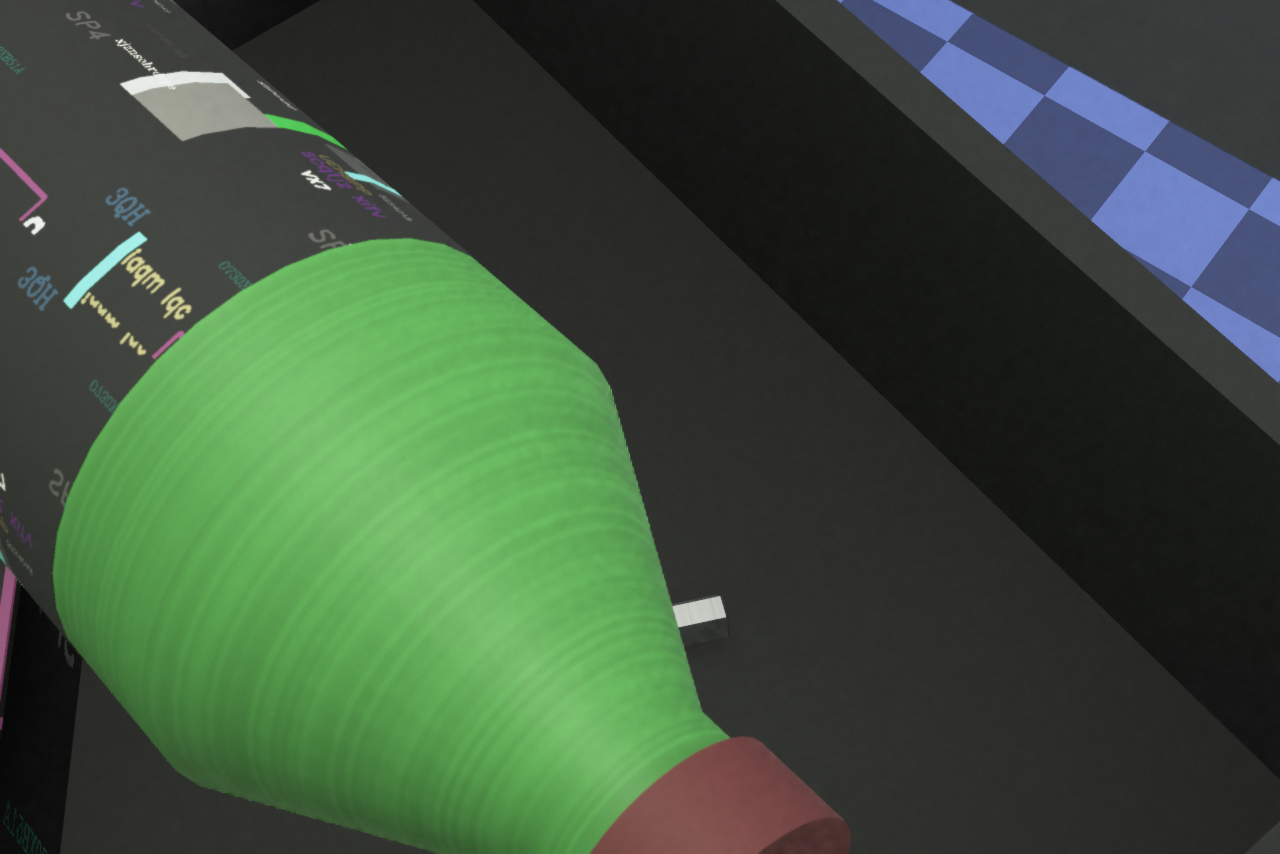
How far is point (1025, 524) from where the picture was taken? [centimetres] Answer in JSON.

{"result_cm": 34.8}

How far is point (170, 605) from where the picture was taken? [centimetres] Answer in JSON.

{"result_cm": 21.5}

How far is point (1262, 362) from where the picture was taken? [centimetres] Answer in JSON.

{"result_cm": 37.2}

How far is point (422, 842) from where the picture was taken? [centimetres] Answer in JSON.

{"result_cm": 22.2}

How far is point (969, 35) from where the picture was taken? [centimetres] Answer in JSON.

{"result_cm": 41.2}

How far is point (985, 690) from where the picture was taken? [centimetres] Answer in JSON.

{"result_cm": 33.4}

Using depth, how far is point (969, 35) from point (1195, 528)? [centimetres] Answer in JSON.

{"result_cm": 14.5}

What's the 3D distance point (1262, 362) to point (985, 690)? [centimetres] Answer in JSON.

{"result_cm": 8.9}

